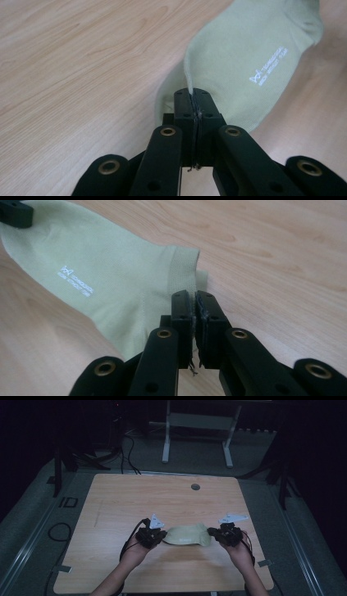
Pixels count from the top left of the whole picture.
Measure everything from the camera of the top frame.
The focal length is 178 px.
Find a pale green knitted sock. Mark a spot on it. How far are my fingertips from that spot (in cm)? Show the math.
Where the fingertips would meet: at (188, 109), depth ≈ 11.4 cm
Pale green knitted sock: at (250, 64), depth ≈ 13.7 cm
Forward = object depth − fingertip depth = 13.7 − 11.4 = 2.3 cm
Right of the fingertips ≈ 5.0 cm
Down from the fingertips ≈ -3.3 cm
Total distance = √(forward² + right² + down²) = √(2.3² + 5.0² + (-3.3)²) = 6.4 cm
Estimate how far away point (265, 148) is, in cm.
17.9
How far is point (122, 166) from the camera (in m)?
0.060
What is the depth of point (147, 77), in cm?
21.4
